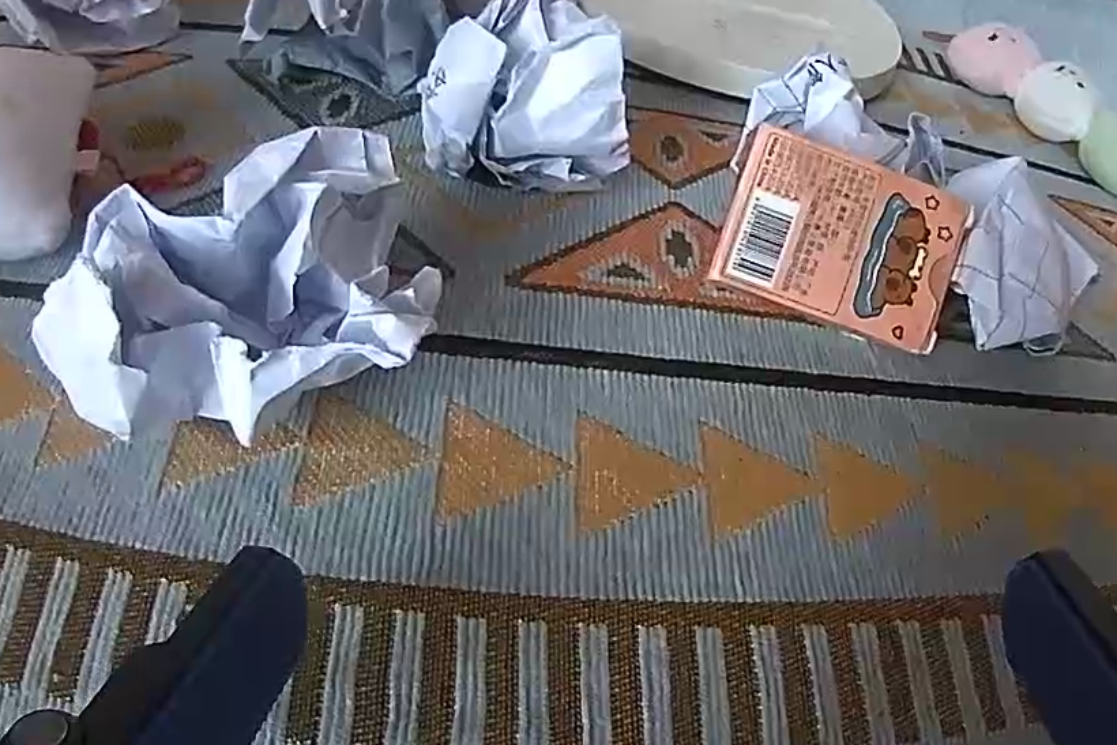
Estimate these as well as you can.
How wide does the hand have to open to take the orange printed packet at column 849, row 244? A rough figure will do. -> 39mm
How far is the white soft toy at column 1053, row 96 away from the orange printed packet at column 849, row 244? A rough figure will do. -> 196mm
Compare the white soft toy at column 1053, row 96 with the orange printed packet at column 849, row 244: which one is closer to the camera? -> the orange printed packet
